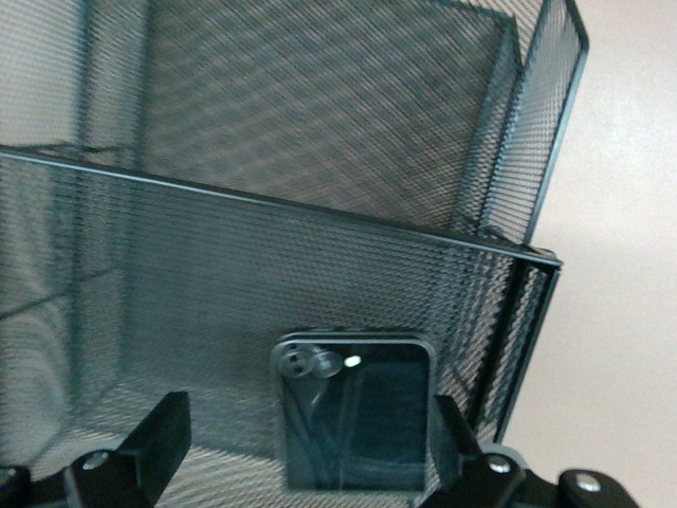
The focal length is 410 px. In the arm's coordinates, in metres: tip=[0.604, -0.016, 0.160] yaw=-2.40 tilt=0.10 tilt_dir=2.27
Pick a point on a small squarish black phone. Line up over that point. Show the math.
Small squarish black phone: pixel (354, 414)
Going straight down, the gripper lands at: (317, 370)
Offset right in the picture ≈ 0.017 m
Offset up in the picture ≈ -0.024 m
Picture right, in the arm's axes = (cos(yaw), sin(yaw)) = (cos(-2.40), sin(-2.40)) = (-0.737, -0.675)
Picture up, in the arm's axes = (-sin(yaw), cos(yaw)) = (0.675, -0.737)
Move = offset right * picture right + offset up * picture up = 0.017 * (-0.737, -0.675) + (-0.024) * (0.675, -0.737) = (-0.029, 0.006) m
Goal = tip + move = (0.604, -0.016) + (-0.029, 0.006) = (0.575, -0.010) m
Length of the move = sqrt((-0.029)^2 + 0.006^2) = 0.030 m
Lined up before the move (within 0.02 m)? 0.030 >= 0.02, so no
